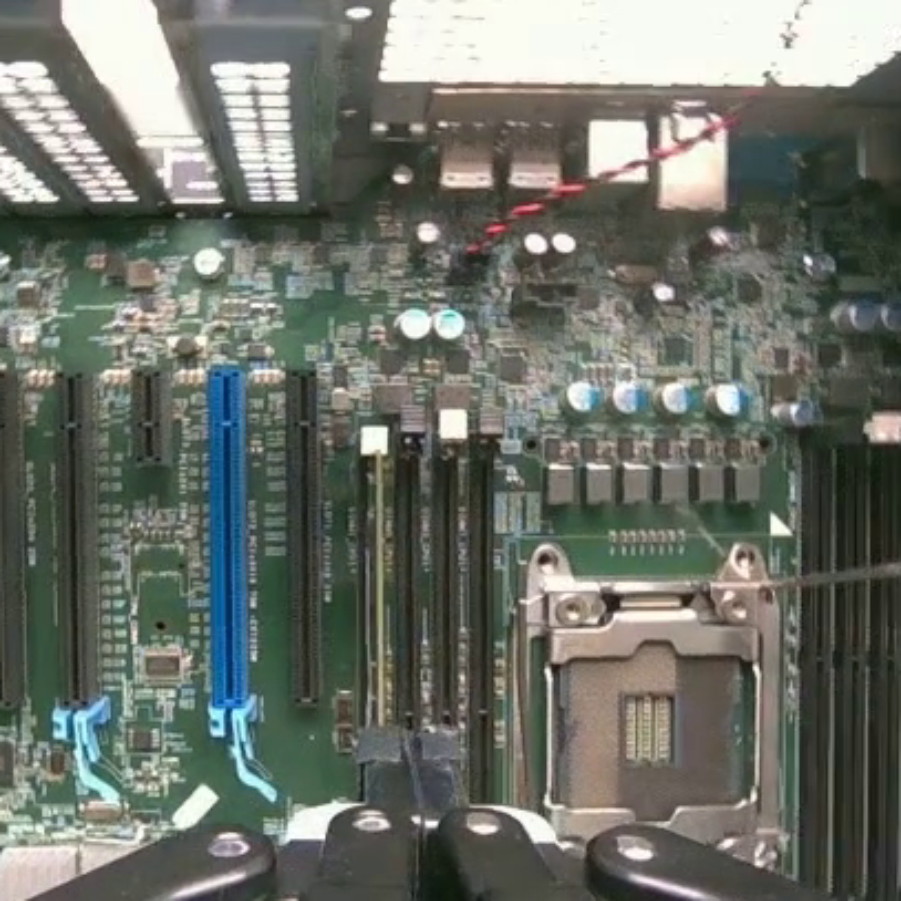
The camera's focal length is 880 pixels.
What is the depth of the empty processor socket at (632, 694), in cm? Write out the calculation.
Actual size ≈ 6.5 cm
Edge pixels: (550, 694), (778, 694)
Size in the image = 778 - 550 = 228 px
Depth = focal length · actual size / size in the image = 880 · 6.5 / 228 = 25.1 cm
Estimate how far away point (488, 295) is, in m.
0.242
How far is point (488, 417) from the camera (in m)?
0.223
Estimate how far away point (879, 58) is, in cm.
19.3
